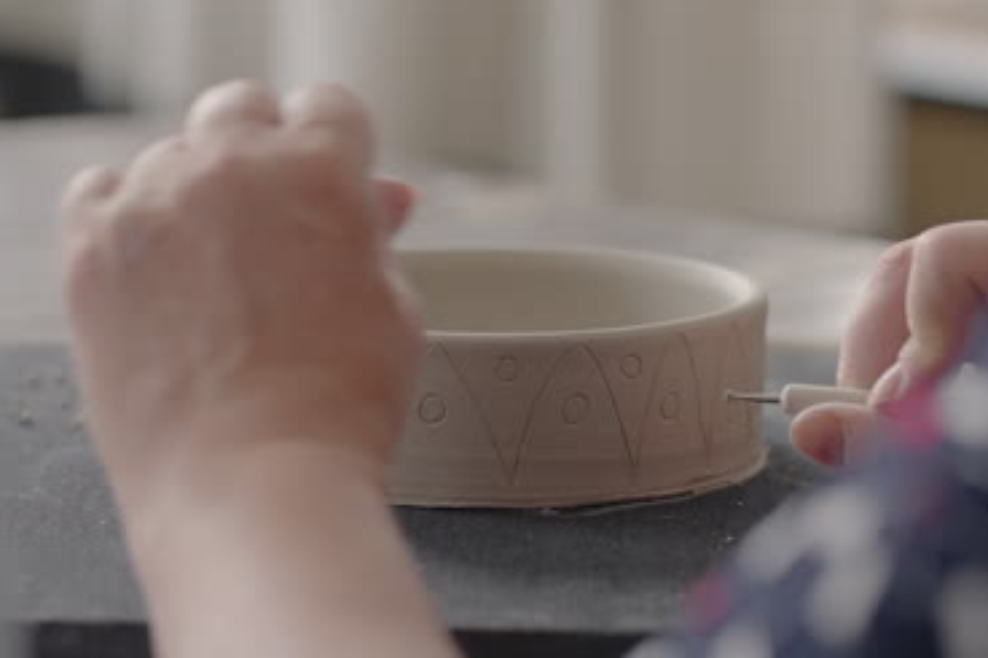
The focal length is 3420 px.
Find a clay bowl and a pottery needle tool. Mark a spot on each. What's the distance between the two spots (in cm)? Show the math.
Clay bowl: pixel (578, 380), depth ~ 108.3 cm
Pottery needle tool: pixel (804, 396), depth ~ 110.1 cm
Offset across the image ~ 7.3 cm
Depth offset = 110.1 - 108.3 = 1.8 cm
Distance = sqrt(offset across the image**2 + depth offset**2) = sqrt(7.3**2 + 1.8**2) = 7.5 cm
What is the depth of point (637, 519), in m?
1.069
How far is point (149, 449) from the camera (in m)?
0.931
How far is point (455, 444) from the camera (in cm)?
107.9
